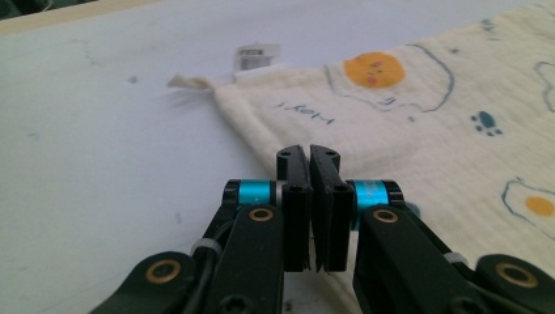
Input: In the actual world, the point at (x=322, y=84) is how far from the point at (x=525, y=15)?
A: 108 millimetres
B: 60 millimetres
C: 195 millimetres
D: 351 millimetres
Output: C
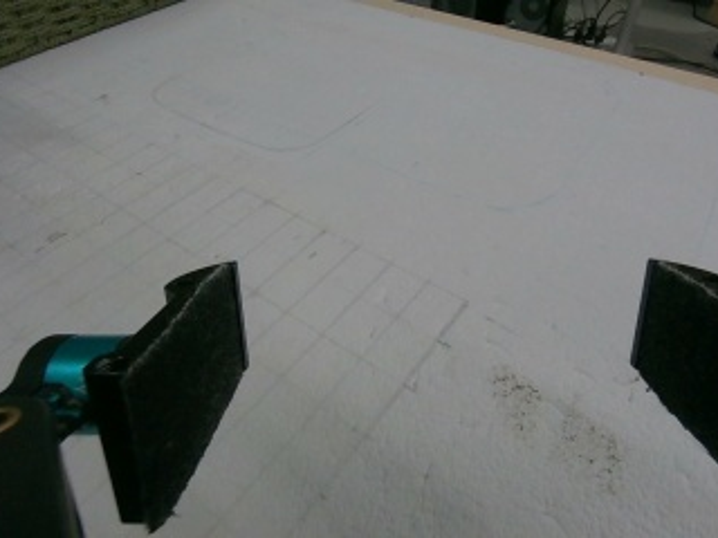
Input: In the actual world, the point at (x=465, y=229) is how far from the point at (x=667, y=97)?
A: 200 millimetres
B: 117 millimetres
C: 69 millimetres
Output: A
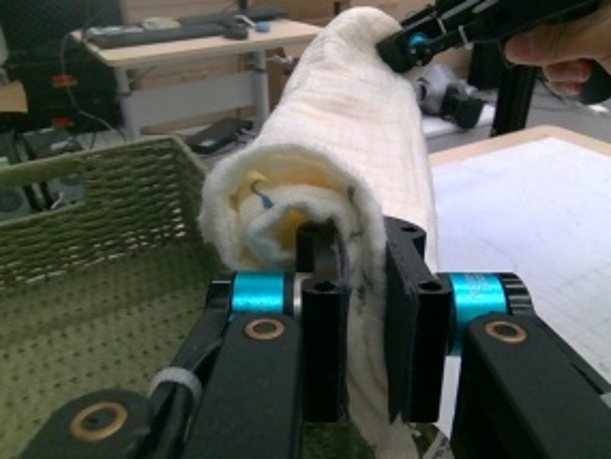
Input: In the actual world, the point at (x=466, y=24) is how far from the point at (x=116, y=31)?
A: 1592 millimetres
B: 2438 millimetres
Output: A
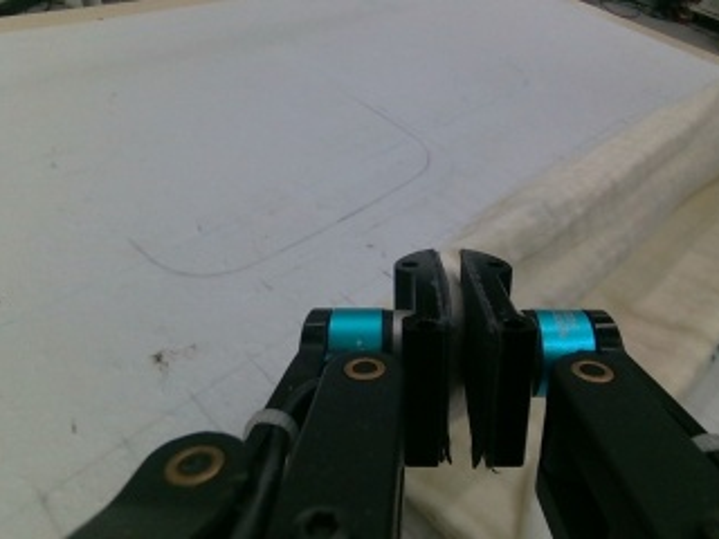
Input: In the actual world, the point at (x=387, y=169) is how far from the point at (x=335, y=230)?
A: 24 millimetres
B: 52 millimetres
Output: B
